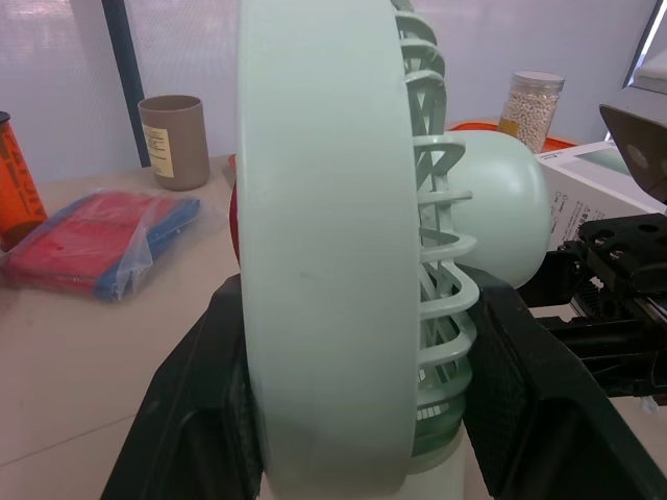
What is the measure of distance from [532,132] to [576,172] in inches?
4.93

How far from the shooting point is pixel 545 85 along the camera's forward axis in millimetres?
468

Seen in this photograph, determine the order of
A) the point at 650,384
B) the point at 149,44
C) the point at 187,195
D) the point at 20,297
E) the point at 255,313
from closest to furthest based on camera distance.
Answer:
1. the point at 255,313
2. the point at 650,384
3. the point at 20,297
4. the point at 187,195
5. the point at 149,44

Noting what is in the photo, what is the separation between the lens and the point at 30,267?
0.334 metres

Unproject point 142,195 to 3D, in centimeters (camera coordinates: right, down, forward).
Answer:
(-20.6, -5.7, 43.7)

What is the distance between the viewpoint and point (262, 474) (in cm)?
6.8

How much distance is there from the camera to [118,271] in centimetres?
32.0

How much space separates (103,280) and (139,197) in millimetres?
137

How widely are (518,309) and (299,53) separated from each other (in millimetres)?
54

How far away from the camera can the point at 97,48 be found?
1.955 feet

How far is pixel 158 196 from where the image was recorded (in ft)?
1.445

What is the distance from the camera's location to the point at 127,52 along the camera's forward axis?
58.4 cm

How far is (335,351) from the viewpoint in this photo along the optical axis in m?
0.057

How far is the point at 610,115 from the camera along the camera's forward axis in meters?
0.127

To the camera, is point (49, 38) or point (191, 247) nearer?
point (191, 247)

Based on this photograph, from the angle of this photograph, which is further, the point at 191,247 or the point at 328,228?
the point at 191,247

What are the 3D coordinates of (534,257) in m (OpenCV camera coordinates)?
(0.055, 0.003, 0.112)

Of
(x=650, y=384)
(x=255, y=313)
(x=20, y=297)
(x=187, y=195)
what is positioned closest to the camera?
(x=255, y=313)

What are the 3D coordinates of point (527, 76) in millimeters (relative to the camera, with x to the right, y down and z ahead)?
(230, -204, 481)

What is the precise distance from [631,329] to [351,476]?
0.109 meters

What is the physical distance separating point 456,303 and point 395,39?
4.4 cm

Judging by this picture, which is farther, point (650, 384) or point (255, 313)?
point (650, 384)
